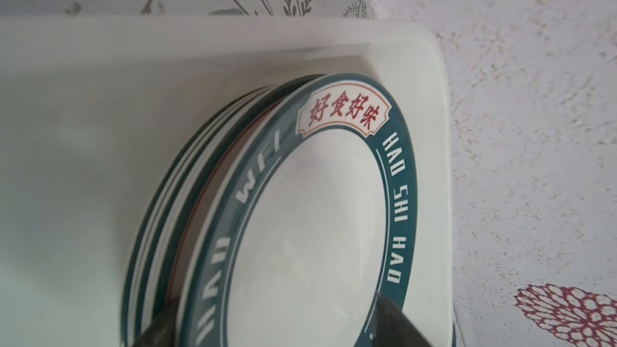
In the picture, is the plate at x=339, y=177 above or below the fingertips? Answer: above
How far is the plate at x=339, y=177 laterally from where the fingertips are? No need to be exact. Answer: right: 3 centimetres
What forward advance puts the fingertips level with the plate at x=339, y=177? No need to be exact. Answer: 7 centimetres
